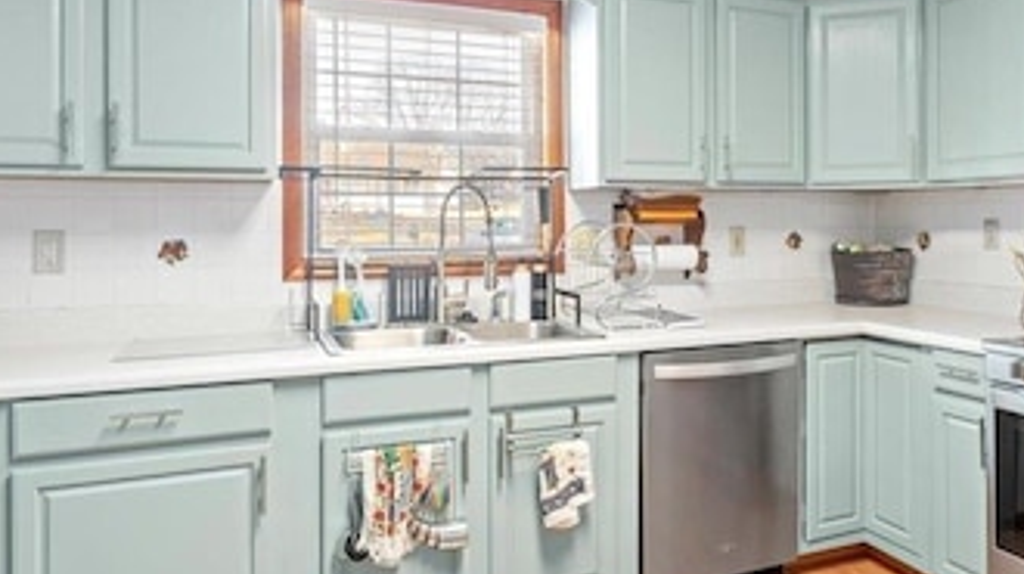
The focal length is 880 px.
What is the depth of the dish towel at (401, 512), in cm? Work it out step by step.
Edges: (393, 444), (392, 567)
Physical size ≈ 33.8 cm
Size in the image = √((393 - 392)² + (567 - 444)²) = 123 px
Depth = focal length × physical size / size in the image = 880 × 33.8 / 123 = 241.8 cm
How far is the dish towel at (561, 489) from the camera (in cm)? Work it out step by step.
Edges: (565, 439), (567, 531)
Physical size ≈ 27.7 cm
Size in the image = √((567 - 565)² + (531 - 439)²) = 92 px
Depth = focal length × physical size / size in the image = 880 × 27.7 / 92 = 265.0 cm
